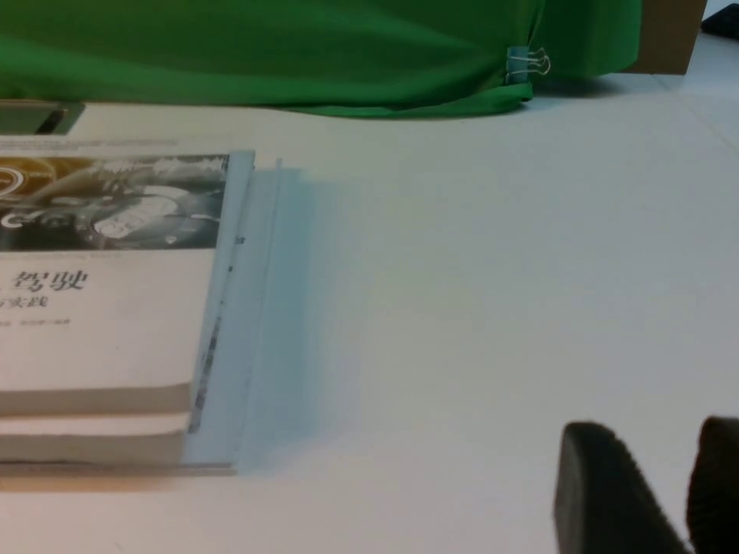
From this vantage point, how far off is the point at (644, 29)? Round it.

approx. 58 cm

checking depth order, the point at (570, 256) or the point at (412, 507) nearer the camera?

the point at (412, 507)

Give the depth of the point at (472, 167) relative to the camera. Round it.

approx. 49 cm

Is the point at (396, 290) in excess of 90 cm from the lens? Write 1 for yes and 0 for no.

0

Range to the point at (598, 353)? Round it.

approx. 33 cm

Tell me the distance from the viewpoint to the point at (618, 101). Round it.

approx. 58 cm

